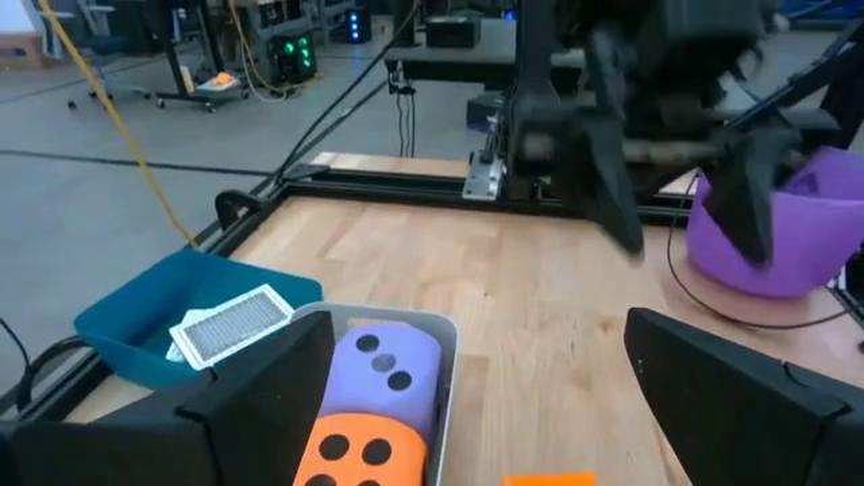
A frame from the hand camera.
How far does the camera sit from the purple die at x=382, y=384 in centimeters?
Approximately 29.3 cm.
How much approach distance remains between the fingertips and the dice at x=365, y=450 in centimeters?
Approximately 10.1 cm.
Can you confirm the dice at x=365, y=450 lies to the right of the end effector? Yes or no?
No.
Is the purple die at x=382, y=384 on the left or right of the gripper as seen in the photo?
Left.
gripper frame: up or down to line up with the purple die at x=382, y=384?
Down.
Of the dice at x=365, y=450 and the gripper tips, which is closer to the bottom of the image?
The dice at x=365, y=450.
